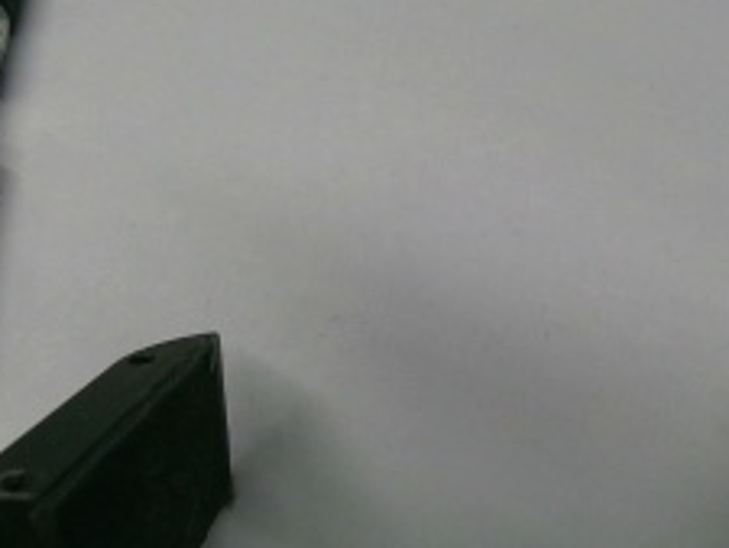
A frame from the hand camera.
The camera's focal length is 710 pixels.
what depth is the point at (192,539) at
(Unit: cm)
I'd estimate 8.1 cm.
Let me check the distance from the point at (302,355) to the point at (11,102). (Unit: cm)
Estimated: 8.0 cm.
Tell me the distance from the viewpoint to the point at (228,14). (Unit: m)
That's 0.152 m.
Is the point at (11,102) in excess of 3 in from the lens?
yes
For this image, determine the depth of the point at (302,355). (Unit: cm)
The depth is 10.9 cm.
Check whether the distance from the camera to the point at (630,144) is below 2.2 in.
no
